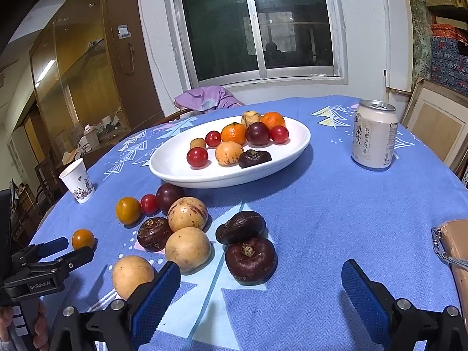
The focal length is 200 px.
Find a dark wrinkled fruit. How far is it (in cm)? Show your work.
Position in the image: (246, 225)
Edges: (215, 237), (263, 218)
Apparent size = √((263 − 215)² + (237 − 218)²) = 52 px
Physical size ≈ 4.5 cm
Depth = focal length × physical size / apparent size = 200 × 4.5 / 52 = 17.3 cm
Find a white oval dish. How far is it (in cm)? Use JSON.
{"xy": [168, 163], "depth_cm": 31.0}
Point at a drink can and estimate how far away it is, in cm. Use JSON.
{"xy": [376, 123], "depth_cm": 20.9}
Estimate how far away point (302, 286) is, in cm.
15.1
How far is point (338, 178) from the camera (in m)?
0.249
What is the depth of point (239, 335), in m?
0.125
